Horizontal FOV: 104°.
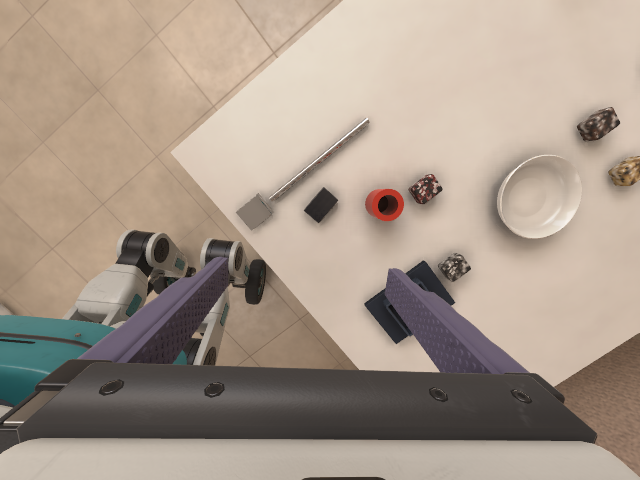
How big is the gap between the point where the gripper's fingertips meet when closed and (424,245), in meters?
0.264

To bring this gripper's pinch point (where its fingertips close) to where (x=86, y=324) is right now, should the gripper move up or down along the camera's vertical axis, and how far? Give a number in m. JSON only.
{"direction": "down", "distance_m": 0.109}

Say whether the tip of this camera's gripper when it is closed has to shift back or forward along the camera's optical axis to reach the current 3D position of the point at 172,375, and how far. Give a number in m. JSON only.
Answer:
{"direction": "back", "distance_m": 0.140}

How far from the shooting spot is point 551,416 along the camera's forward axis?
0.064 m

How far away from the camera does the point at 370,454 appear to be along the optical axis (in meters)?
0.050

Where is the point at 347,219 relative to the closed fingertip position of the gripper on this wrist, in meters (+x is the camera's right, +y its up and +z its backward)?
(0.051, 0.062, -0.184)

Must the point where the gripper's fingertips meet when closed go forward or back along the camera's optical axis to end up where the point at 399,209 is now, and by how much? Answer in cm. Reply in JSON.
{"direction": "forward", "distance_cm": 13.8}

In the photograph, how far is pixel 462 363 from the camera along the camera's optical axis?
0.111 meters

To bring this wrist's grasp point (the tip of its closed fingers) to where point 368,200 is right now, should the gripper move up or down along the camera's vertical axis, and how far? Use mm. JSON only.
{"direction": "up", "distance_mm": 87}

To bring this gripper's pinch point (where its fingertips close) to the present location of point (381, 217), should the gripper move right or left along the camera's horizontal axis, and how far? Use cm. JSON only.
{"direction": "right", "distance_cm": 9.3}

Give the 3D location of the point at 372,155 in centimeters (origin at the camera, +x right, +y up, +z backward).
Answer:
(7.8, 12.5, -37.3)

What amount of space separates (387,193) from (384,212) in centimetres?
4.5

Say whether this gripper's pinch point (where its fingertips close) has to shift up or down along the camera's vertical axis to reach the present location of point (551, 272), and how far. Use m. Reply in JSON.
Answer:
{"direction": "down", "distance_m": 0.024}

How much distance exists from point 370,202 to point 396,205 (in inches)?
1.42

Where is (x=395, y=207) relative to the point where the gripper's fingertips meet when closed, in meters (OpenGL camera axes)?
(0.114, 0.076, -0.147)

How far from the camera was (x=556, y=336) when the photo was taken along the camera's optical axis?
44.3 centimetres

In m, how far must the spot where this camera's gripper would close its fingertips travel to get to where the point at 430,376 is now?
0.138

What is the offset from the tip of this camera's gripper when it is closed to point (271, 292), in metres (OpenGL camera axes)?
(-0.243, -0.242, -1.102)

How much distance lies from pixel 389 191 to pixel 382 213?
4.4cm

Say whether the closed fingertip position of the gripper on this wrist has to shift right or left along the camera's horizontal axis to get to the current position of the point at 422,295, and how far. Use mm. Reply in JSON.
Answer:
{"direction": "right", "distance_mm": 73}
